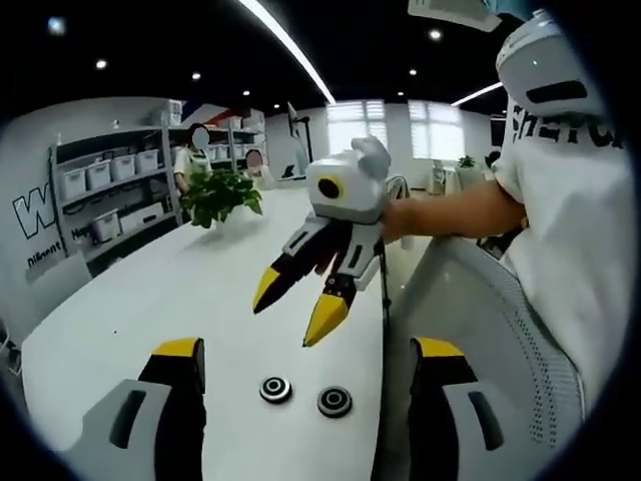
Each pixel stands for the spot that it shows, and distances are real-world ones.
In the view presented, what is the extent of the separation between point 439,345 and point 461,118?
265.31 inches

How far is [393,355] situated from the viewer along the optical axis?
28.5 centimetres

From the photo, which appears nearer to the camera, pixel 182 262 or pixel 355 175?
pixel 355 175

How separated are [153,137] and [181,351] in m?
3.131

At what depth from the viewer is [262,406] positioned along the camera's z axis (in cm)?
21.6

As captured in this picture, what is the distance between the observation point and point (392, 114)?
15.337ft

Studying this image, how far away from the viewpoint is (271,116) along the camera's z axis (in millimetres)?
5193

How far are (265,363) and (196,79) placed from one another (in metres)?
4.228

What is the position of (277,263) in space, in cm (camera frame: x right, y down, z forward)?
(-3.9, 2.0, 21.7)

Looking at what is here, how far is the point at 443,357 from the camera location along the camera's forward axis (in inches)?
3.04

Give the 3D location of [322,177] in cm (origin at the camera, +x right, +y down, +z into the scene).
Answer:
(0.6, -6.2, 19.2)

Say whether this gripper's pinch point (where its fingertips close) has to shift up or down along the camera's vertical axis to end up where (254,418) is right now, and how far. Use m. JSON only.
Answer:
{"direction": "down", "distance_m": 0.167}

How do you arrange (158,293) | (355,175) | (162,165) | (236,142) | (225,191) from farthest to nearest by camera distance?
(236,142)
(162,165)
(225,191)
(158,293)
(355,175)

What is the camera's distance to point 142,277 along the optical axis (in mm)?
583

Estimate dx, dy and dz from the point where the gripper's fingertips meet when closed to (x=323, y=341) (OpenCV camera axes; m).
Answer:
(0.009, 0.102, 0.211)

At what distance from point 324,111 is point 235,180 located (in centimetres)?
547.2

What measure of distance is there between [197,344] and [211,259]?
648mm

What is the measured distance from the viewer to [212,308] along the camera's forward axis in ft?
1.386

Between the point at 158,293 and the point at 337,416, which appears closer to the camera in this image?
the point at 337,416

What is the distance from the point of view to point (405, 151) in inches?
195.07

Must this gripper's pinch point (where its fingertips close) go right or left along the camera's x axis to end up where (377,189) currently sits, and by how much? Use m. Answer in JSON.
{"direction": "right", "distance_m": 0.054}

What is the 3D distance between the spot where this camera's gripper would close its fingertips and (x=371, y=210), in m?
0.128

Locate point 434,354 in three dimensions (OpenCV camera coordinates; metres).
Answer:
(0.057, 0.053, 0.081)

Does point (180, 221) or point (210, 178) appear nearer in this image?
point (210, 178)

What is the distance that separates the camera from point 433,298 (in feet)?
0.850

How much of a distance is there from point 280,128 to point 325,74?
220.6 centimetres

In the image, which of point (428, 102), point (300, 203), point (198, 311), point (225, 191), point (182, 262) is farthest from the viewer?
point (428, 102)
